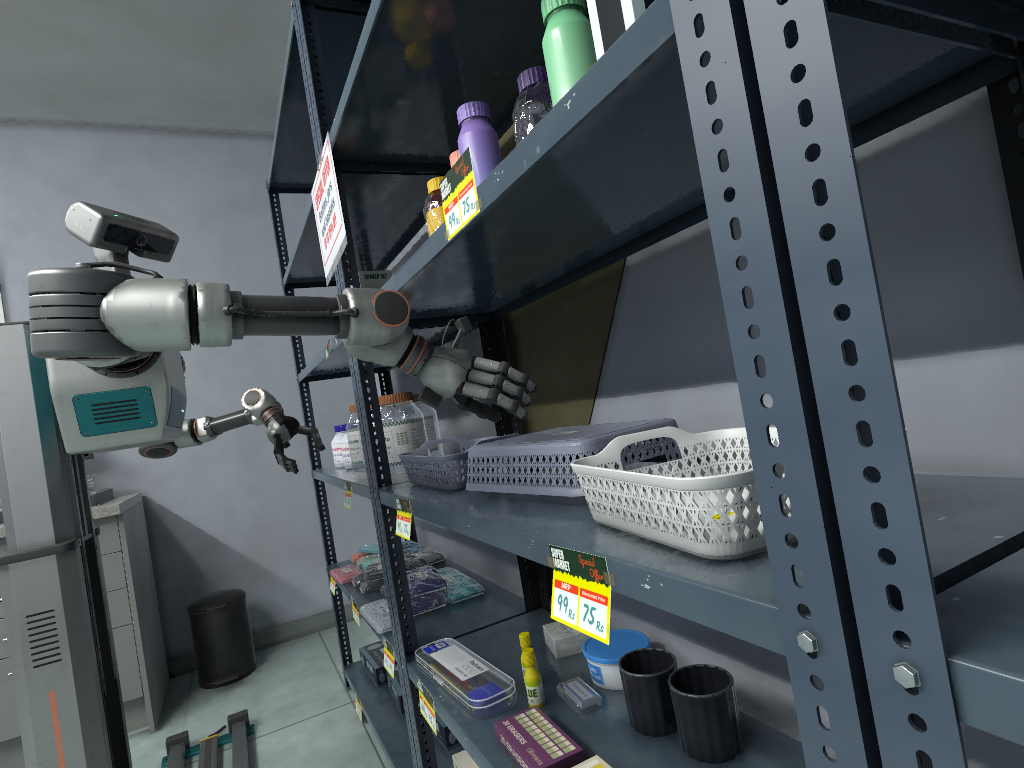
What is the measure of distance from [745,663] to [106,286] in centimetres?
105.7

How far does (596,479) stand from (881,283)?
0.419m

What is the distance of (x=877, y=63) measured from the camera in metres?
0.506

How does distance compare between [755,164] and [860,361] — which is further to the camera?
[755,164]

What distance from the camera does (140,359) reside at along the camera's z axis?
41.50 inches

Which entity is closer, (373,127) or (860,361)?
(860,361)

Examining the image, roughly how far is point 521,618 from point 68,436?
105.1 centimetres

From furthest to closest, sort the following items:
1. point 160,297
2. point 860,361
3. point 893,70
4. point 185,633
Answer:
point 185,633 > point 160,297 > point 893,70 > point 860,361

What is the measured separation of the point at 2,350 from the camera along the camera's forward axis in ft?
3.407

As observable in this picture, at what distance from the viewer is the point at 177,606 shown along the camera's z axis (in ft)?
9.312

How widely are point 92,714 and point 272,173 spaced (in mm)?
1930

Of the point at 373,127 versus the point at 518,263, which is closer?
the point at 518,263

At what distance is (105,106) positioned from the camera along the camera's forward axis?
8.990 ft

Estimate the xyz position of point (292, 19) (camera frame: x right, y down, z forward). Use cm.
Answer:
(-55.6, -92.3, 146.1)

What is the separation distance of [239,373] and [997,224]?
3148 mm

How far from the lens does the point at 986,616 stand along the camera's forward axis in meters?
0.305

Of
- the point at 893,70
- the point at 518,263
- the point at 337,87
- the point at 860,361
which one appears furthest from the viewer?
the point at 337,87

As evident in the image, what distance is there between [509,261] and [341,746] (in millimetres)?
1810

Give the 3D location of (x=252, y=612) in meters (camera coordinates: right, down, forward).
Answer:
(-1.340, 1.180, 2.979)

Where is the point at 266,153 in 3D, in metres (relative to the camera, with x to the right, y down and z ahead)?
(-1.374, -1.290, 3.230)

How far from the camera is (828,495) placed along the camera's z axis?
0.324m

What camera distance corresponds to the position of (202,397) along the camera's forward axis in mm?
2974

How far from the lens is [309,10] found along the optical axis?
1398 mm
